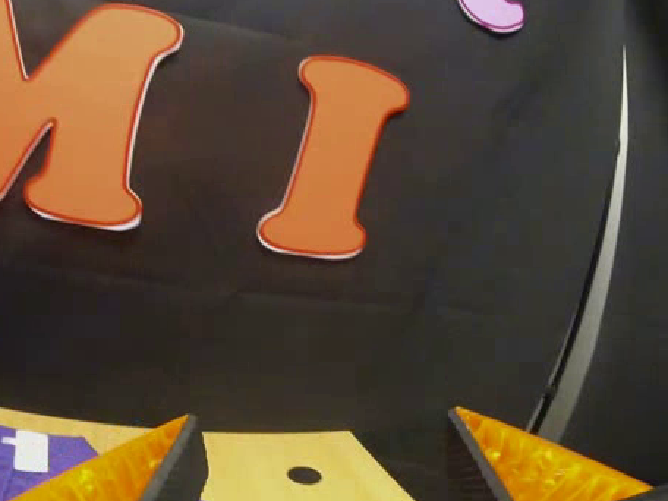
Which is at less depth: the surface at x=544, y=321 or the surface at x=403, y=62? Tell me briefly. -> The surface at x=403, y=62 is nearer the lens.
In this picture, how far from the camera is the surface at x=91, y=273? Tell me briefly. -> Close to 22.0 inches.
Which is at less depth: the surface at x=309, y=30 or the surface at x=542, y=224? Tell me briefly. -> The surface at x=309, y=30 is nearer the lens.
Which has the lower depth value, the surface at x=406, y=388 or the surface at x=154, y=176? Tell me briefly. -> The surface at x=154, y=176 is in front.
